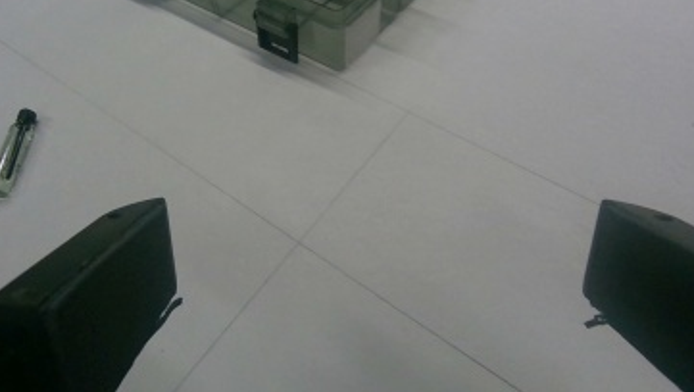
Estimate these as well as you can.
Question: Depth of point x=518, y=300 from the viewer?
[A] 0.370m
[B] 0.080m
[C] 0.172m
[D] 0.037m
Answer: C

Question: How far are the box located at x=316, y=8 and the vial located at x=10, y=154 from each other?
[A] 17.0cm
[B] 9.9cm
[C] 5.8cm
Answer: A

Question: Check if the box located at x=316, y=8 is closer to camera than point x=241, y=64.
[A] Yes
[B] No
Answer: A

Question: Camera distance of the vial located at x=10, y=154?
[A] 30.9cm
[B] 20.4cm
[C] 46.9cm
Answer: B

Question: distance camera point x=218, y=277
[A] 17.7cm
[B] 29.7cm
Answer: A

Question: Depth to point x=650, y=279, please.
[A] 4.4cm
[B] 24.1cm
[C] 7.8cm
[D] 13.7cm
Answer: C

